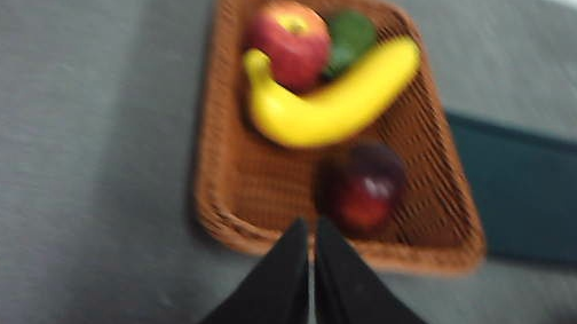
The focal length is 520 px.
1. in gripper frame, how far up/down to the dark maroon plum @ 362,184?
down 97 millimetres
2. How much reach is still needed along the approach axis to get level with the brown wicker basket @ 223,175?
175 millimetres
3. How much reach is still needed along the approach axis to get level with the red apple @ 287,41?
282 millimetres
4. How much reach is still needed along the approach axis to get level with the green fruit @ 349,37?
340 millimetres
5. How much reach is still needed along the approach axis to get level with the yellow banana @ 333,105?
267 millimetres
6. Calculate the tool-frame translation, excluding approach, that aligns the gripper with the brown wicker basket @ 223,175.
left 54 millimetres, then down 77 millimetres
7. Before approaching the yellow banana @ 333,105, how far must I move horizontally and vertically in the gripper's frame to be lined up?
right 16 millimetres, then down 66 millimetres
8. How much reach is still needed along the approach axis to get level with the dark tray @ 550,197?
337 millimetres
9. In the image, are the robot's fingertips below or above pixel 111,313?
above
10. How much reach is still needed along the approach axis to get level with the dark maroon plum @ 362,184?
199 millimetres
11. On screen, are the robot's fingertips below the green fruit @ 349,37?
yes
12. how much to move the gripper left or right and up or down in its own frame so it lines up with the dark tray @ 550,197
right 228 millimetres, then down 186 millimetres
